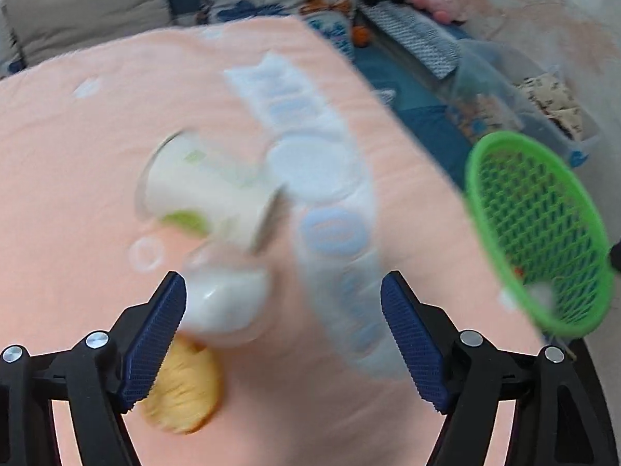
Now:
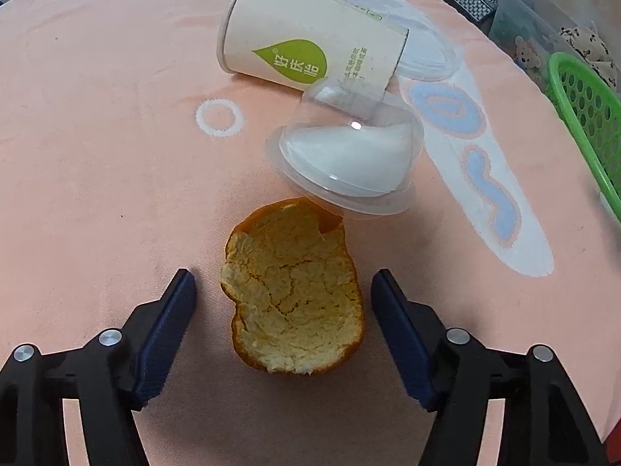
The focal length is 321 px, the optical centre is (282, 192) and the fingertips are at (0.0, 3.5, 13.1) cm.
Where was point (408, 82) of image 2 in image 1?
[301, 211]
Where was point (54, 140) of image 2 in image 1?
[35, 255]
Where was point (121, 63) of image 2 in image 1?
[82, 192]
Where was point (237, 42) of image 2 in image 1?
[153, 201]
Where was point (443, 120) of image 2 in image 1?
[326, 247]
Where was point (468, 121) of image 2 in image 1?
[353, 243]
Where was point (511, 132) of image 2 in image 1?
[399, 247]
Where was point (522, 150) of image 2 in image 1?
[405, 264]
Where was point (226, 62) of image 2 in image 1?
[148, 213]
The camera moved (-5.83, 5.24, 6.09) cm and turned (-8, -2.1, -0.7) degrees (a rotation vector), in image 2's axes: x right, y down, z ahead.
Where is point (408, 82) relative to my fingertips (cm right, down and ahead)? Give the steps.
Match in image 1: (301, 211)
Lens distortion: too large to triangulate
Depth by eye ≈ 19.2 cm
Right of the camera ≈ 8.4 cm
Down from the camera ≈ -7.3 cm
Offset = (right, down, depth) - fingertips = (8.4, -7.3, 19.2) - (0.0, 3.5, 13.1) = (8.4, -10.8, 6.1) cm
If I closed now, would that point be between the fingertips? no
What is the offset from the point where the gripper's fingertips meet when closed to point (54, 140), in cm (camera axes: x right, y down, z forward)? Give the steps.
Match in image 1: (35, 255)
Lens distortion: too large to triangulate
Depth by eye ≈ 15.3 cm
Right of the camera ≈ -13.5 cm
Down from the camera ≈ -3.1 cm
Offset = (right, down, depth) - fingertips = (-13.5, -3.1, 15.3) - (0.0, 3.5, 13.1) = (-13.5, -6.6, 2.2) cm
If I closed now, would that point be between the fingertips? no
